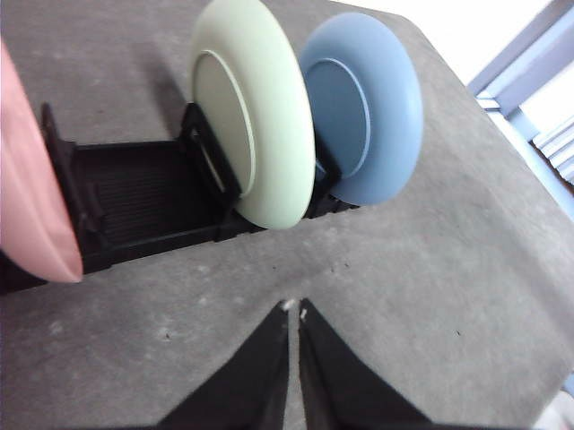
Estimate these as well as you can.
**Need to align with the blue plate seen at 361,82: what's my horizontal and vertical correction? Answer in centimetres.**
right by 5.9 centimeters / up by 5.5 centimeters

**What forward advance puts the fingertips level with the blue plate seen at 361,82? Answer in centimetres.**
27.7 centimeters

**Which way is the pink plate seen at 37,232 from the fingertips, left or right, and how far? Answer in centimetres.**
left by 12.6 centimeters

**Depth reading at the pink plate seen at 37,232? Answer in centimetres.**
20.0 centimeters

